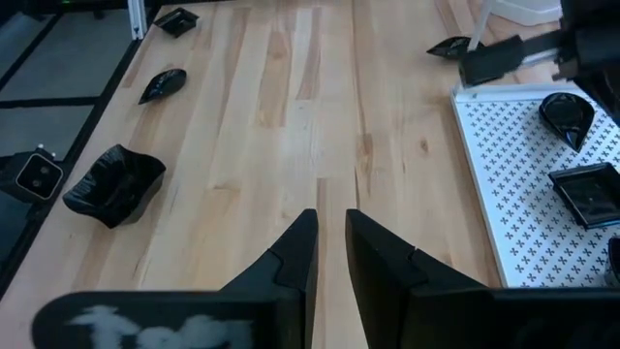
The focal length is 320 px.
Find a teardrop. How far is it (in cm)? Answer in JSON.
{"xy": [567, 111], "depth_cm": 35.2}
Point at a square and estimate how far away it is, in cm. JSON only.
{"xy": [586, 194], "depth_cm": 30.8}
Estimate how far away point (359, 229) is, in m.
0.09
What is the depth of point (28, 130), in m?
1.83
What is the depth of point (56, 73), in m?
2.15
